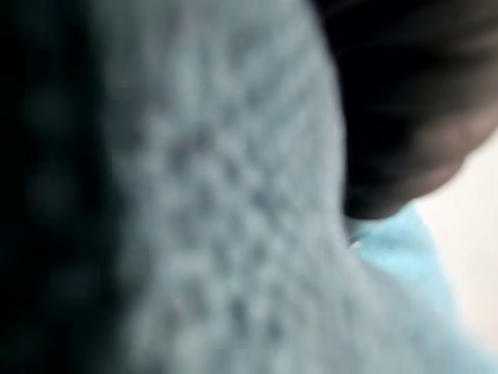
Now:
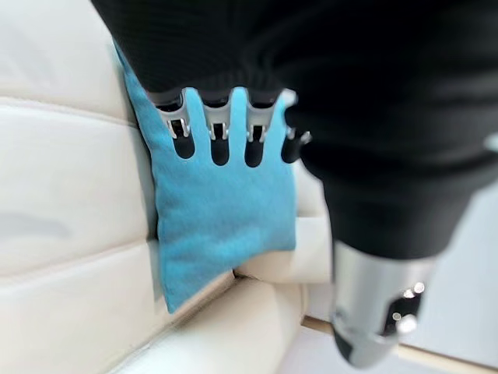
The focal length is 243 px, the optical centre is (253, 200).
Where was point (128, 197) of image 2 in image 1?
out of view
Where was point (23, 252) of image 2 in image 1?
out of view
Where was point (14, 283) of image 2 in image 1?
out of view
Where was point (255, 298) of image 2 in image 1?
out of view
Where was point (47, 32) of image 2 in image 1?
out of view
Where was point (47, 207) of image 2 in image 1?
out of view
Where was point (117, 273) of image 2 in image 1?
out of view
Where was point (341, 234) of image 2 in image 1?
on the gripper
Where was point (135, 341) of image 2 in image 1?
out of view
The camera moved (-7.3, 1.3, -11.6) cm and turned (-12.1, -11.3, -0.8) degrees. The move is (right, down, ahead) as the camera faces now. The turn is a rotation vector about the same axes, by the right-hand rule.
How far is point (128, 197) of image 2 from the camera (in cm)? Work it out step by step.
In image 1: out of view, so can't triangulate
Depth ~ 37.2 cm
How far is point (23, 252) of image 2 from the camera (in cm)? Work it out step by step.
In image 1: out of view, so can't triangulate
Depth ~ 27.2 cm
